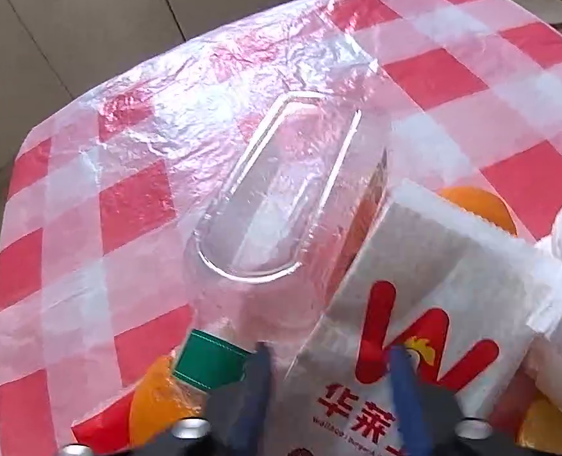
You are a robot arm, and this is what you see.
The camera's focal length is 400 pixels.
(1) Quick one: pixel 76,106 or pixel 296,451, which is farther out from the camera?
Solution: pixel 76,106
(2) Which is closest to the camera between pixel 228,170 and pixel 322,356?
Solution: pixel 322,356
(3) distance camera pixel 332,163
Solution: approximately 149 millimeters
(4) Tell me the distance from the viewpoint to pixel 36,304.
Solution: approximately 222 millimeters
(5) How far is pixel 359,161 from me, looking through this camera?
Solution: approximately 150 millimeters
